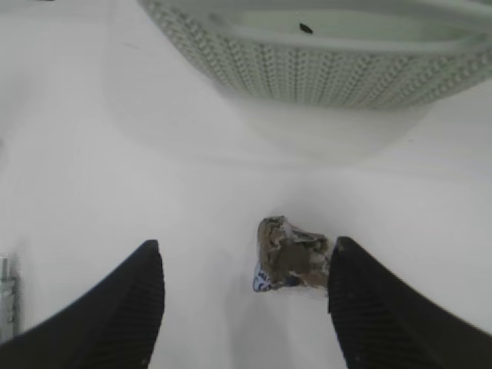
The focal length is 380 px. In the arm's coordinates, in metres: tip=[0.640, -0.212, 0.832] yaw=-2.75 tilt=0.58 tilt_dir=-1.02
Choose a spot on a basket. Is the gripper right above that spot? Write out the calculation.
Basket: at (330, 53)
Spot straight below the gripper: (253, 241)
Error right in the image ≈ 0.027 m
Error up in the image ≈ 0.057 m
Image right, in the arm's axes = (cos(yaw), sin(yaw)) = (cos(-2.75), sin(-2.75)) = (-0.924, -0.382)
Image up, in the arm's axes = (-sin(yaw), cos(yaw)) = (0.382, -0.924)
Move = error right × image right + error up × image up = 0.027 × (-0.924, -0.382) + 0.057 × (0.382, -0.924) = (-0.003, -0.063) m
Goal = tip + move = (0.640, -0.212) + (-0.003, -0.063) = (0.637, -0.275) m
Length of the move = √((-0.003)² + (-0.063)²) = 0.063 m
Lined up (within 0.02 m)? 0.063 ≥ 0.02, so no
